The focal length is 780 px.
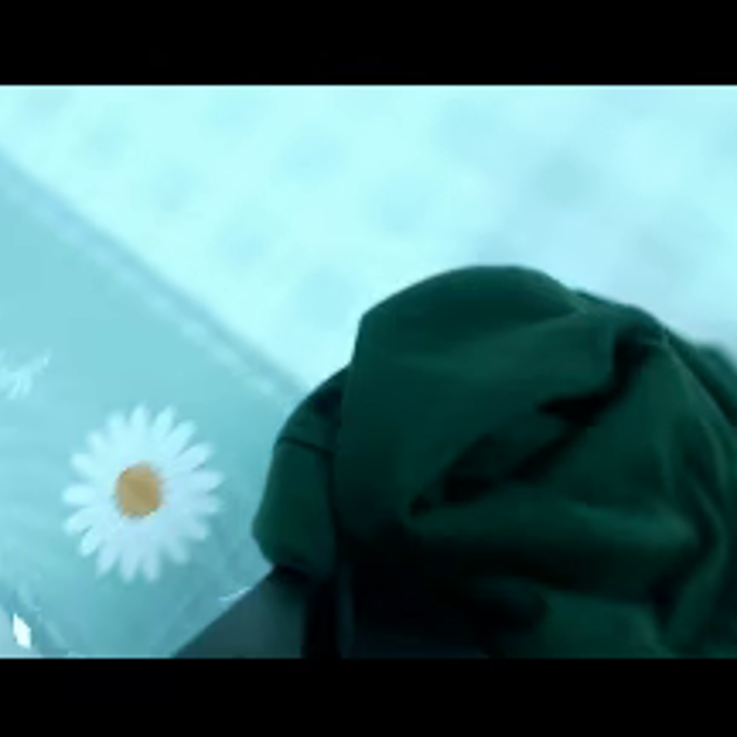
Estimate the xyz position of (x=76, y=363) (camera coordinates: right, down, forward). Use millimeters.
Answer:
(-199, -4, 524)

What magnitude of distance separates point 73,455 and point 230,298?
0.504 ft

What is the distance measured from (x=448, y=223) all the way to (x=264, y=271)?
0.132 metres

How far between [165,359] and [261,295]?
8.2cm

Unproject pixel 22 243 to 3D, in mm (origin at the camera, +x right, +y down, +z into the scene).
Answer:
(-247, -89, 549)

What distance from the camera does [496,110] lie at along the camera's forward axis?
0.546m

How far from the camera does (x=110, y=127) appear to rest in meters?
0.586

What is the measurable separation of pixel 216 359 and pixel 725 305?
0.317 m

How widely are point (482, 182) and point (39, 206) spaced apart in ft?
1.023

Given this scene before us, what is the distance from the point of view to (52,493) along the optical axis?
51.1 cm

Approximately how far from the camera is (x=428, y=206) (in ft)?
1.764

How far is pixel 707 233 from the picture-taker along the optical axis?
482 millimetres

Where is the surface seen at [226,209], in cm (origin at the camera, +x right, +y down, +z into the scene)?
(-10.0, -11.2, 55.6)

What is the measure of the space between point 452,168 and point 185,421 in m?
0.247

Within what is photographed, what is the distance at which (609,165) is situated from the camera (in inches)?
20.17

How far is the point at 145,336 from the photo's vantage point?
526mm

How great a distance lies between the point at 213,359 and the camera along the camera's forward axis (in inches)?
20.99

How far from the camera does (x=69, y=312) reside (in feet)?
1.743
